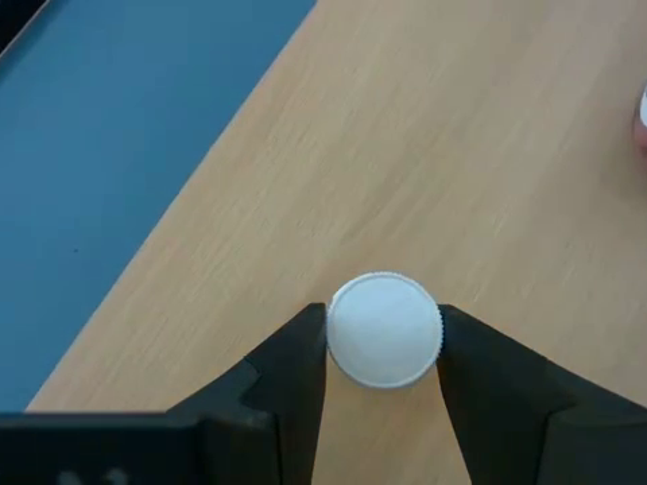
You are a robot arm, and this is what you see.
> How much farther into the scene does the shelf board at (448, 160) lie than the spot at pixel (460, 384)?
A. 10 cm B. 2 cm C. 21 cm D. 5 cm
A. 10 cm
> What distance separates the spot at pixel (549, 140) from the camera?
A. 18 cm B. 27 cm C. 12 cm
A. 18 cm
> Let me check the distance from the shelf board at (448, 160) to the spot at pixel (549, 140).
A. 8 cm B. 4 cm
B. 4 cm
